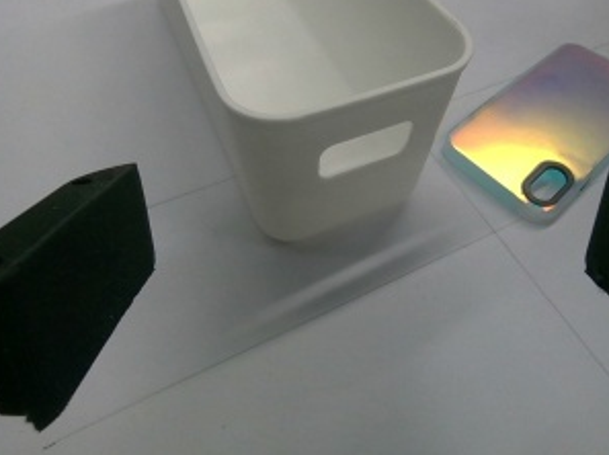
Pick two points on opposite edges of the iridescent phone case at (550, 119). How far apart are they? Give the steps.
Actual size: about 7.5 cm
Opposite edges: (514, 85), (600, 167)
Apparent size = sqrt((600 - 514)^2 + (167 - 85)^2) = 119 px
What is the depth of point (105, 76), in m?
0.29
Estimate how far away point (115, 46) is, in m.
0.30
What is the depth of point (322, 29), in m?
0.30
